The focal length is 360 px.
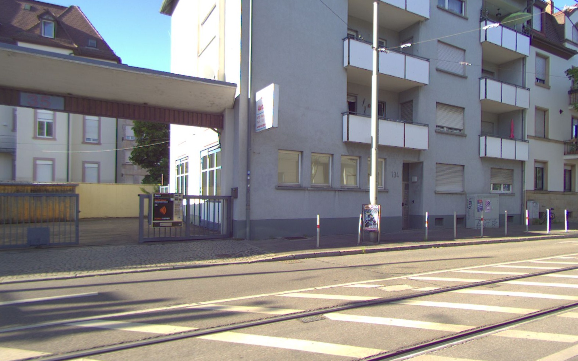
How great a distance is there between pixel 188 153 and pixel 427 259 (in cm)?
1276

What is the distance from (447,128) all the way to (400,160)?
3077mm

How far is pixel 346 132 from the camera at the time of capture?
14113mm

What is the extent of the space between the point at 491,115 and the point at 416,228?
34.6 ft

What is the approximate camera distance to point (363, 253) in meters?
10.0

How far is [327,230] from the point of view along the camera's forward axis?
45.8 feet

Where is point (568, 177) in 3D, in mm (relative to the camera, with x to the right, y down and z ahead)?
(18613, -177, 23684)

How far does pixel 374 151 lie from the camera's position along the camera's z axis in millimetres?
12477

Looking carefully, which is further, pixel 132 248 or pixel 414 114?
pixel 414 114

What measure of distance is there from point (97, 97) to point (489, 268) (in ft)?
37.1

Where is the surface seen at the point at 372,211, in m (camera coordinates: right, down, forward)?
(2.85, 1.02, 12.25)

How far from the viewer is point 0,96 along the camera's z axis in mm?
9857

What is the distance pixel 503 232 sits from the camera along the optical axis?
14.9m

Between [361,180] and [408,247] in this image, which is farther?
[361,180]

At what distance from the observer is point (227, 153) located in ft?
41.5

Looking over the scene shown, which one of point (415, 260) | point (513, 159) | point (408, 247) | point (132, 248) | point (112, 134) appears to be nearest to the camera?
point (415, 260)

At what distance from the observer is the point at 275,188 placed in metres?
12.9

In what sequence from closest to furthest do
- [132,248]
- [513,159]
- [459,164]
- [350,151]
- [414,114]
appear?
[132,248]
[350,151]
[414,114]
[459,164]
[513,159]

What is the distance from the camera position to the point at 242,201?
12264 mm

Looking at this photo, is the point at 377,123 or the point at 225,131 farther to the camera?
the point at 377,123

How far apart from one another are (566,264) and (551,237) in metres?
7.58

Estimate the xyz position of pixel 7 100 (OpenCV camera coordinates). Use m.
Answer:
(-7.54, -2.05, 9.94)

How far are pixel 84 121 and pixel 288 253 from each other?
28.7 meters
